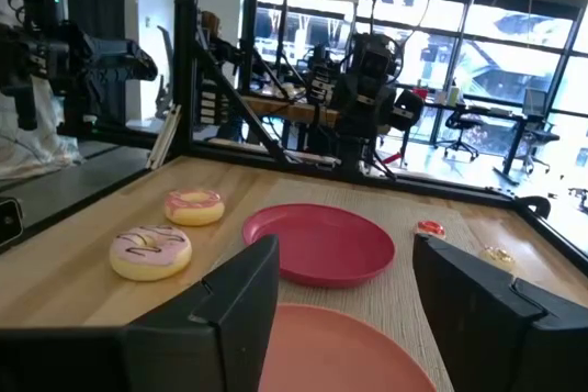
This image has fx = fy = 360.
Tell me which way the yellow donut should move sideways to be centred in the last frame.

right

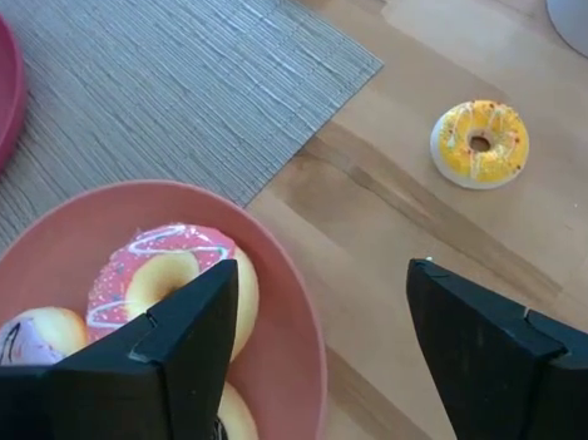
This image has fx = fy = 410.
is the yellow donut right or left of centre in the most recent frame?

right

